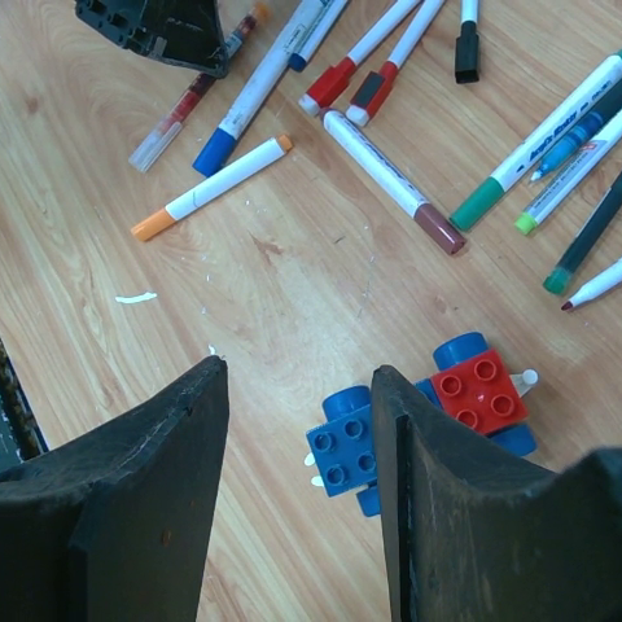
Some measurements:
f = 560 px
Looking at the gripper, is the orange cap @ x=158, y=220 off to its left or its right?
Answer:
Left
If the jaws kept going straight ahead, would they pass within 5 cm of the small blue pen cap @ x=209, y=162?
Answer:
Nope
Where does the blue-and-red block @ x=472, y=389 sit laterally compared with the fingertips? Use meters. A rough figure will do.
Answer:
Right 0.07 m
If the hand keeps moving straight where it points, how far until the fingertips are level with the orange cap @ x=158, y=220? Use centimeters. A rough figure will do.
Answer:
20 cm
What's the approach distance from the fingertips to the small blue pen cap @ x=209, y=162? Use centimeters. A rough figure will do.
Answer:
22 cm
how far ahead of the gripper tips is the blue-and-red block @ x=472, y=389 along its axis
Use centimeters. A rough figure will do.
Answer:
4 cm
